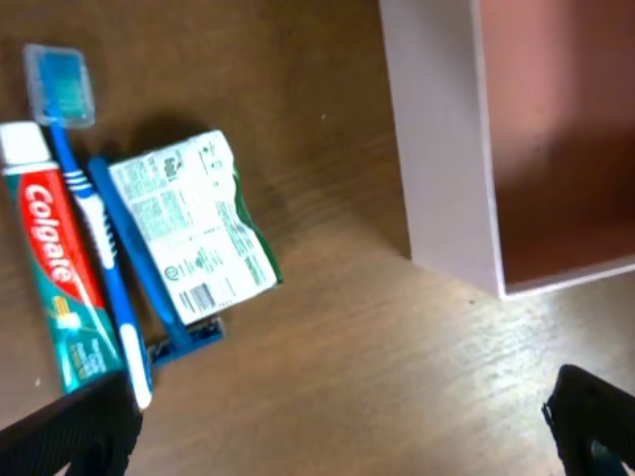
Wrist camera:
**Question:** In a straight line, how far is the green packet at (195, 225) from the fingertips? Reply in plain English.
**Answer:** The separation between the fingertips and the green packet at (195, 225) measures 5.5 inches.

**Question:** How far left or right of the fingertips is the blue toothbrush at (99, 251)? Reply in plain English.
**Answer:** The left/right gap between the gripper fingers and the blue toothbrush at (99, 251) measures 4.9 inches to the left.

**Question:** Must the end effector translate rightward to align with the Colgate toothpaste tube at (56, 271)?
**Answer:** no

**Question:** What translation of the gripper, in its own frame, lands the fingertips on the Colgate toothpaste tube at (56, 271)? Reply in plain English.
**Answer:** Using the gripper's own axes, the move from the fingertips to the Colgate toothpaste tube at (56, 271) is 5.5 inches to the left, 1.2 inches down and 4.1 inches forward.

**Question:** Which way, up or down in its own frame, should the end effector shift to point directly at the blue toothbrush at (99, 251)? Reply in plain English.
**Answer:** In the gripper's own frame, pointing straight at the blue toothbrush at (99, 251) requires the gripper to move down.

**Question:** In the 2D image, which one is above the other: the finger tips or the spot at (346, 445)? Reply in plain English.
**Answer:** In the 2D image, the finger tips are above the spot at (346, 445).

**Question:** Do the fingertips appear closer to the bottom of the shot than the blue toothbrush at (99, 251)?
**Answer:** Yes.

